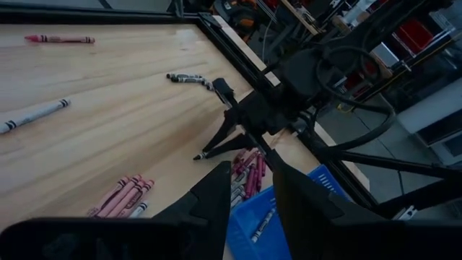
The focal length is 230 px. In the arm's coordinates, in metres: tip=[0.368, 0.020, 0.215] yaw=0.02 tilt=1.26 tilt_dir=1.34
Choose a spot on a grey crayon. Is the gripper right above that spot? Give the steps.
Grey crayon: pixel (47, 111)
Going straight down, the gripper lands: below the image
Offset right in the image ≈ -0.136 m
Offset up in the image ≈ 0.156 m
Image right, in the arm's axes = (cos(yaw), sin(yaw)) = (cos(0.02), sin(0.02)) = (1.000, 0.020)
Image up, in the arm's axes = (-sin(yaw), cos(yaw)) = (-0.020, 1.000)
Move = offset right × image right + offset up × image up = -0.136 × (1.000, 0.020) + 0.156 × (-0.020, 1.000) = (-0.139, 0.153) m
Target = tip + move = (0.368, 0.020) + (-0.139, 0.153) = (0.229, 0.173) m
Length of the move = √((-0.139)² + 0.153²) = 0.207 m
Lined up (within 0.02 m)? 0.207 ≥ 0.02, so no
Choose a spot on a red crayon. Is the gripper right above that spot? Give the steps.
Red crayon: pixel (34, 38)
Going straight down, the gripper lands: below the image
Offset right in the image ≈ -0.207 m
Offset up in the image ≈ 0.260 m
Image right, in the arm's axes = (cos(yaw), sin(yaw)) = (cos(0.02), sin(0.02)) = (1.000, 0.020)
Image up, in the arm's axes = (-sin(yaw), cos(yaw)) = (-0.020, 1.000)
Move = offset right × image right + offset up × image up = -0.207 × (1.000, 0.020) + 0.260 × (-0.020, 1.000) = (-0.212, 0.256) m
Target = tip + move = (0.368, 0.020) + (-0.212, 0.256) = (0.156, 0.276) m
Length of the move = √((-0.212)² + 0.256²) = 0.332 m
Lined up (within 0.02 m)? 0.332 ≥ 0.02, so no
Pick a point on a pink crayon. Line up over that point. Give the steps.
Pink crayon: pixel (135, 179)
Going straight down, the gripper lands: below the image
Offset right in the image ≈ -0.011 m
Offset up in the image ≈ 0.109 m
Image right, in the arm's axes = (cos(yaw), sin(yaw)) = (cos(0.02), sin(0.02)) = (1.000, 0.020)
Image up, in the arm's axes = (-sin(yaw), cos(yaw)) = (-0.020, 1.000)
Move = offset right × image right + offset up × image up = -0.011 × (1.000, 0.020) + 0.109 × (-0.020, 1.000) = (-0.013, 0.109) m
Target = tip + move = (0.368, 0.020) + (-0.013, 0.109) = (0.355, 0.129) m
Length of the move = √((-0.013)² + 0.109²) = 0.110 m
Already lined up (within 0.02 m)? 0.110 ≥ 0.02, so no
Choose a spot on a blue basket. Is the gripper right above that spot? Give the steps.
Blue basket: pixel (270, 248)
Going straight down, the gripper lands: below the image
Offset right in the image ≈ 0.218 m
Offset up in the image ≈ 0.077 m
Image right, in the arm's axes = (cos(yaw), sin(yaw)) = (cos(0.02), sin(0.02)) = (1.000, 0.020)
Image up, in the arm's axes = (-sin(yaw), cos(yaw)) = (-0.020, 1.000)
Move = offset right × image right + offset up × image up = 0.218 × (1.000, 0.020) + 0.077 × (-0.020, 1.000) = (0.216, 0.081) m
Target = tip + move = (0.368, 0.020) + (0.216, 0.081) = (0.584, 0.101) m
Length of the move = √(0.216² + 0.081²) = 0.231 m
Lined up (within 0.02 m)? 0.231 ≥ 0.02, so no
